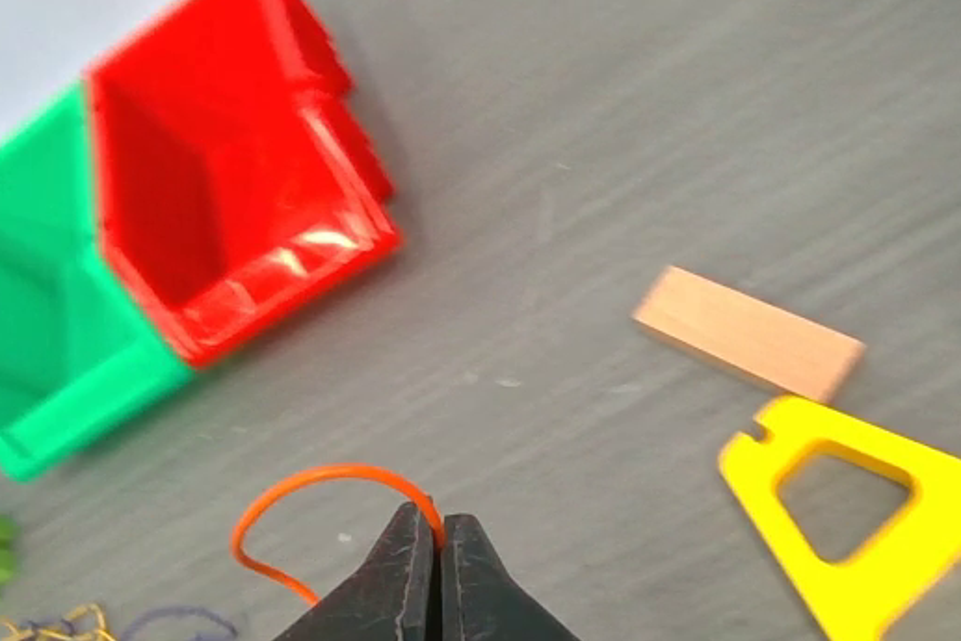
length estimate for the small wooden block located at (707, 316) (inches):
2.9
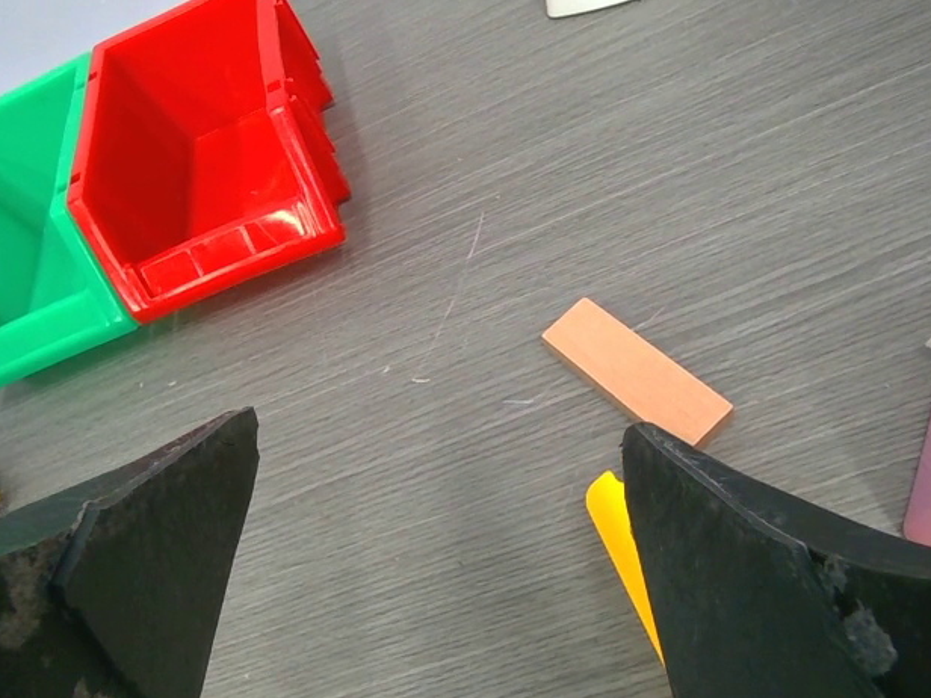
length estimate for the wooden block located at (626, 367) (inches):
3.0
